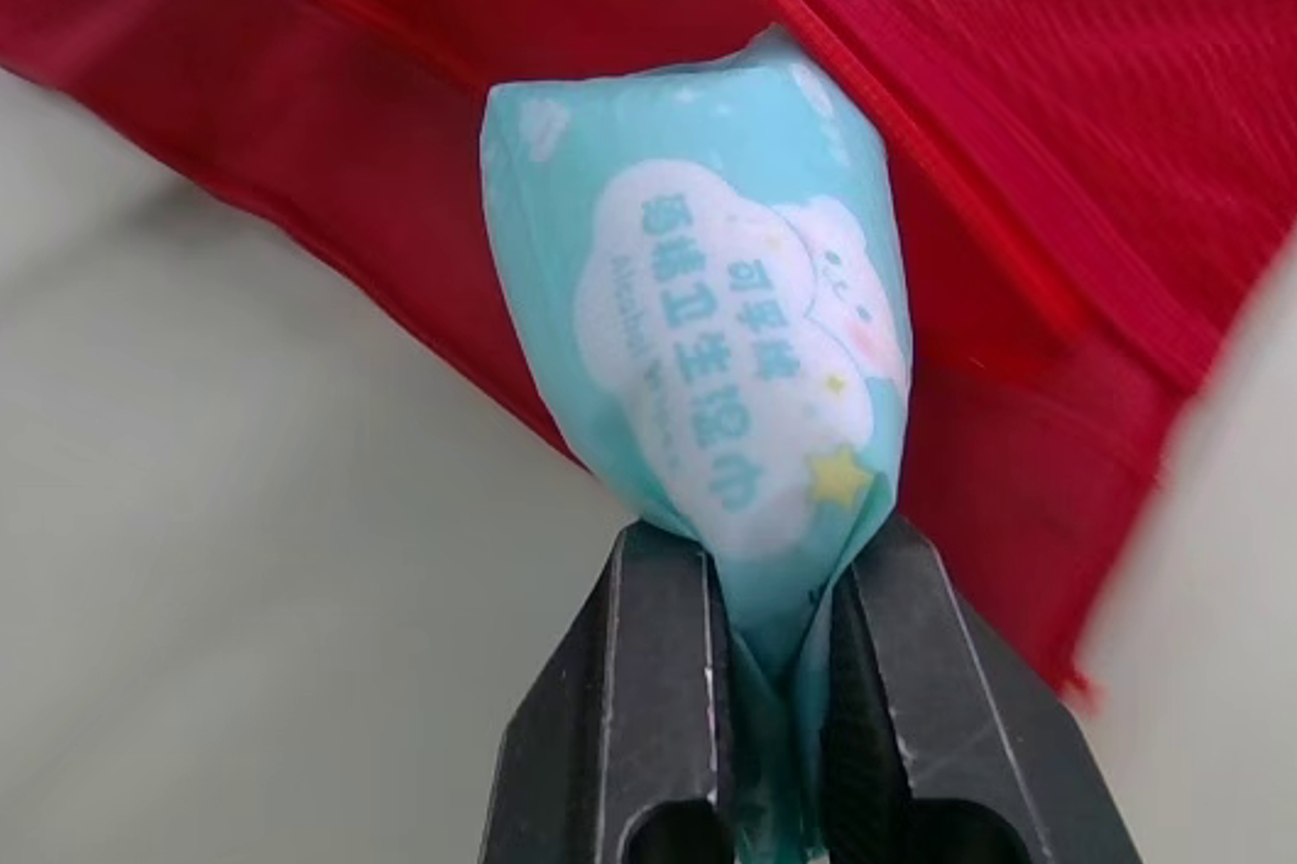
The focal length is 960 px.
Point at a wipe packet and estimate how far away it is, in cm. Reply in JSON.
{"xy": [706, 329], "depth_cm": 7.4}
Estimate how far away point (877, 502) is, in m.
0.072
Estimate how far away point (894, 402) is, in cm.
7.7
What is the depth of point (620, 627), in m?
0.067
